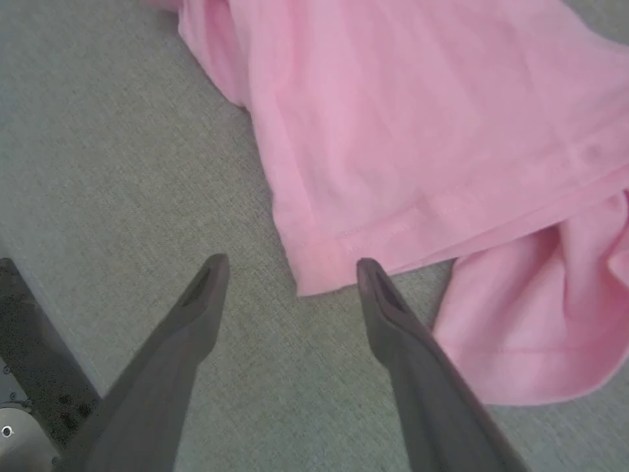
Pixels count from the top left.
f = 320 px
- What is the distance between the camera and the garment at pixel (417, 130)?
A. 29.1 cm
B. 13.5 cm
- B
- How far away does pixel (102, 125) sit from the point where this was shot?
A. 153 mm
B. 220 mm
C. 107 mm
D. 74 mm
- A
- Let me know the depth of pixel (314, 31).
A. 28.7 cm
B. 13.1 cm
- B
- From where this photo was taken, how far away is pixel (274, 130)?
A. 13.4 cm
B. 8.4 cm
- A
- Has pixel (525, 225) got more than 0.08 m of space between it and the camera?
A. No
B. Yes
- B
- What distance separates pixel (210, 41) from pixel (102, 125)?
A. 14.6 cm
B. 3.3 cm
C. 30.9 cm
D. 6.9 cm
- D
